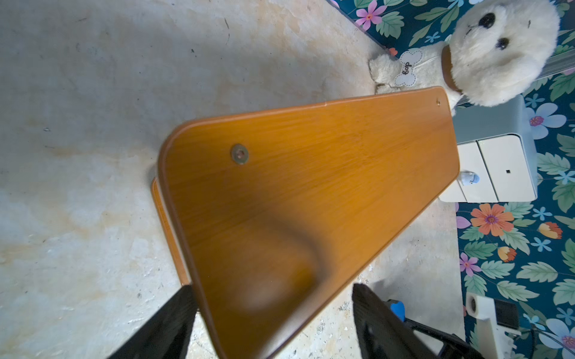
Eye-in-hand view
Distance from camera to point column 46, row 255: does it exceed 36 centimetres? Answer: nope
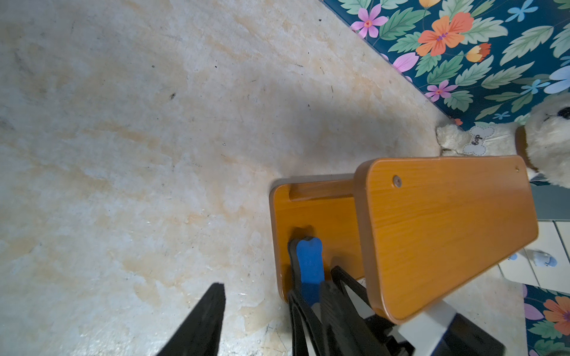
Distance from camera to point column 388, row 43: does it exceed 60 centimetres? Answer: nope
